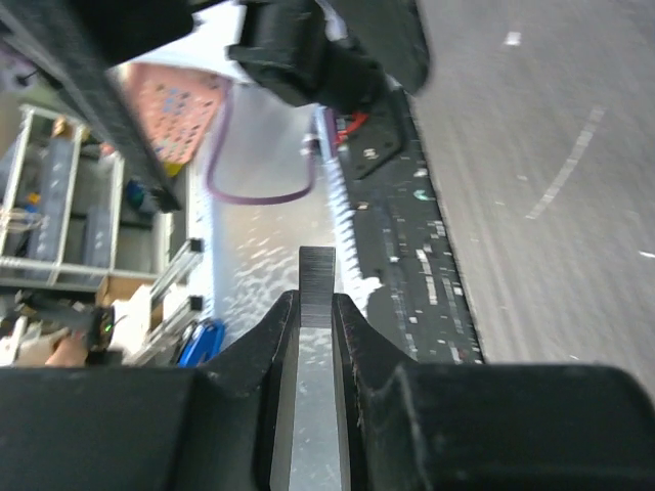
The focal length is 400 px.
Report the depth value at the surface at (451, 60). Give it in inches. Roughly is fine.
Answer: 14 in
Is the separation between the surface at (489, 223) and the camera under 30 in?
Answer: yes
How much distance separates the camera from the surface at (621, 80) in inches? Roughly is fine.
Answer: 10 in
Can you tell how far the surface at (139, 227) is from the camera in inches? Roughly is fine.
Answer: 161 in
What depth would a depth sensor at the camera report for the surface at (383, 413) in inches? Roughly is fine.
Answer: 2 in
the surface at (568, 376) vs the surface at (556, 36), which is further away
Answer: the surface at (556, 36)
